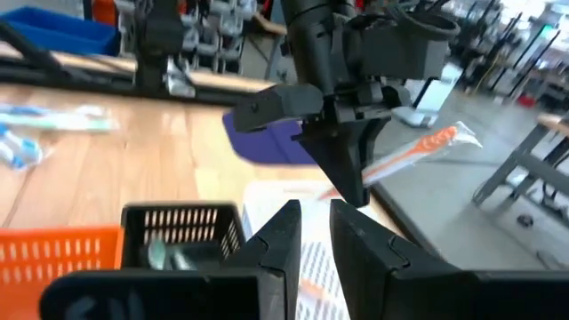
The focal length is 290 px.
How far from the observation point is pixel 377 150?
2675 mm

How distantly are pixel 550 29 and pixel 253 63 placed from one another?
179.44 inches

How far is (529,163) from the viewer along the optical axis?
7.035ft

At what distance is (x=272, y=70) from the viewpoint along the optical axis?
2.651m

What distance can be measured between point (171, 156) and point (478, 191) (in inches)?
107.09

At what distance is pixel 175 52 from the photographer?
1.698 feet

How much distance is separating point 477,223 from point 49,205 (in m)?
2.575

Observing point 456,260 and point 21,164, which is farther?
point 456,260

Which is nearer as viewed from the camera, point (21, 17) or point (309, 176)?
point (309, 176)

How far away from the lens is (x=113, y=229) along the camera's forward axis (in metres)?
0.246

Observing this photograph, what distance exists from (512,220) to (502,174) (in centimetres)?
42.5

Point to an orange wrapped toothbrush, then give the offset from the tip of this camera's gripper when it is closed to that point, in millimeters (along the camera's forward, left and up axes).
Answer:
(416, 149), offset (85, -78, 26)

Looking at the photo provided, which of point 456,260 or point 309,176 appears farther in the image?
point 456,260

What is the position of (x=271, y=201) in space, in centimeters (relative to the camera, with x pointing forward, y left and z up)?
(33.0, 1.6, -4.6)

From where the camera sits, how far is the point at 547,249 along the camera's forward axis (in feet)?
7.072

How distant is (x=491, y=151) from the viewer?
3.654 m

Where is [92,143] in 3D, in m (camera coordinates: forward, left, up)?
(0.407, 0.277, 0.025)

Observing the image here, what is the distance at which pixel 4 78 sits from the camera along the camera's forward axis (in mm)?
448
